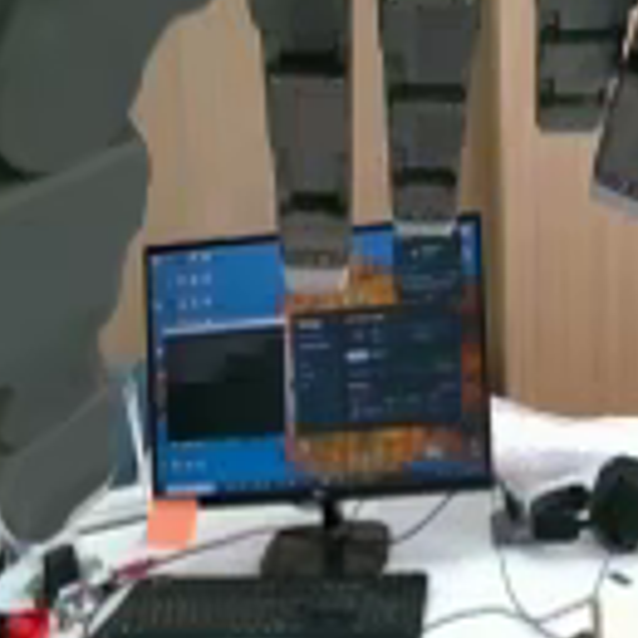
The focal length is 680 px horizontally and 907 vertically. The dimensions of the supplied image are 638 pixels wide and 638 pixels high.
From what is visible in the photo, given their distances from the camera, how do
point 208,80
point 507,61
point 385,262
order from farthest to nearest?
1. point 208,80
2. point 507,61
3. point 385,262

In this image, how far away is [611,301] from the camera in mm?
2522

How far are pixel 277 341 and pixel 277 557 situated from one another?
0.26 metres

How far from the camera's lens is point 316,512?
4.031 feet

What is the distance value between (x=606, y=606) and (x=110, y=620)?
66.4 centimetres

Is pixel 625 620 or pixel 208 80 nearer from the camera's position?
pixel 625 620

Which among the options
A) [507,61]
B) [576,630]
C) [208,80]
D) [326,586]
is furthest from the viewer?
[208,80]

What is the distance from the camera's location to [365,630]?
32.43 inches

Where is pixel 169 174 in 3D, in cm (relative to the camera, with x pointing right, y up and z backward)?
(-58.6, 42.8, -277.5)

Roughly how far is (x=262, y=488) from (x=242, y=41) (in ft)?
6.46

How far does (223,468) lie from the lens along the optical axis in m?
1.07

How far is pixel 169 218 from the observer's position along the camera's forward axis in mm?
2778

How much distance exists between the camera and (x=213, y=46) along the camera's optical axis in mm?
2743

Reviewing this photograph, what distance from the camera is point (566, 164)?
250.1 cm

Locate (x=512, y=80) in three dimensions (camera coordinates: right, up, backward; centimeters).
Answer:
(72.2, 66.7, -248.8)

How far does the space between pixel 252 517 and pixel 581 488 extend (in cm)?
59.3

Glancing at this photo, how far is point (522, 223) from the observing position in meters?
2.51

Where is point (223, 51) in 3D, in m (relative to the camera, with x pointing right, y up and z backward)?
(-0.367, 0.785, -2.741)

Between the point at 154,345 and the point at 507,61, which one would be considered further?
the point at 507,61

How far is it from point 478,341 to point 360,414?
0.20m

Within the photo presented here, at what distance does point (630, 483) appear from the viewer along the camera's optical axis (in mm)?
949

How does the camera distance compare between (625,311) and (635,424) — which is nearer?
(635,424)

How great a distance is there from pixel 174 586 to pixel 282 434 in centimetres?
23.2
